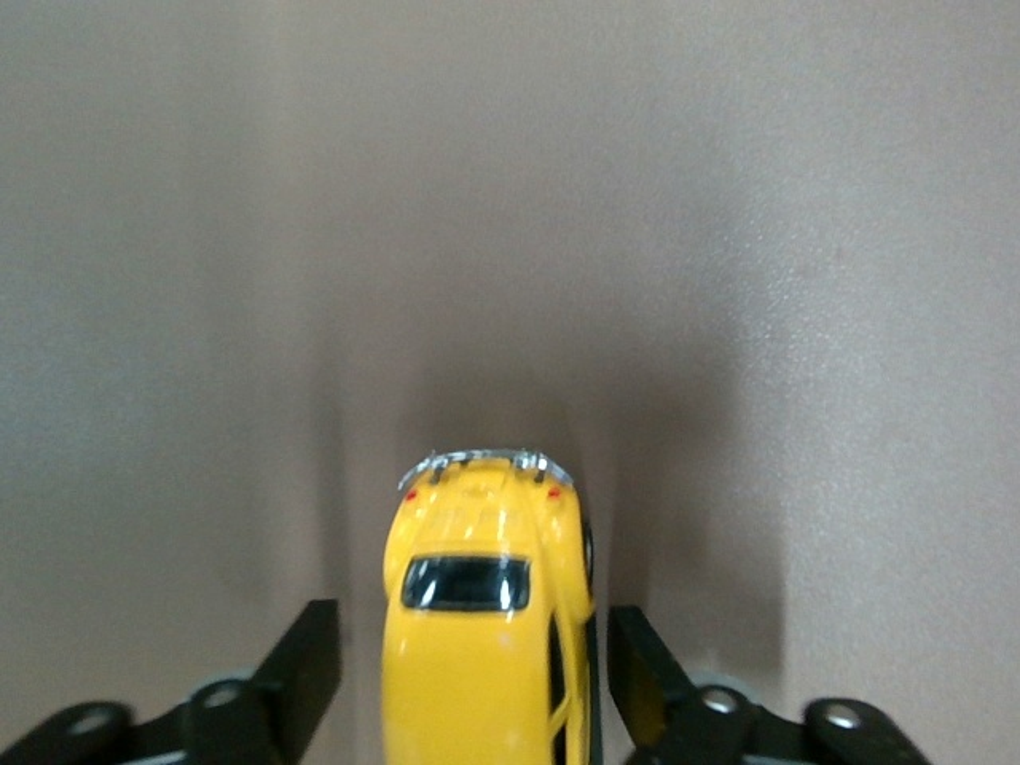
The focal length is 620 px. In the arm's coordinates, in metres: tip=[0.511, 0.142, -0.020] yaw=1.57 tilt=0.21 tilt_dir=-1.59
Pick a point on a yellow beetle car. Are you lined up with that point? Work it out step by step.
Yellow beetle car: at (490, 684)
Going straight down, the gripper lands at: (476, 622)
Error right in the picture ≈ 0.018 m
Error up in the picture ≈ 0.015 m (measured in the arm's xy plane; from this camera angle, the point appears below the landing spot)
Picture right, in the arm's axes = (cos(yaw), sin(yaw)) = (cos(1.57), sin(1.57)) = (0.001, 1.000)
Picture up, in the arm's axes = (-sin(yaw), cos(yaw)) = (-1.000, 0.001)
Move = error right · picture right + error up · picture up = 0.018 · (0.001, 1.000) + 0.015 · (-1.000, 0.001) = (-0.015, 0.018) m
Target = tip + move = (0.511, 0.142) + (-0.015, 0.018) = (0.496, 0.160) m
Distance to move = √((-0.015)² + 0.018²) = 0.023 m
Lined up (within 0.02 m)? 0.023 ≥ 0.02, so no
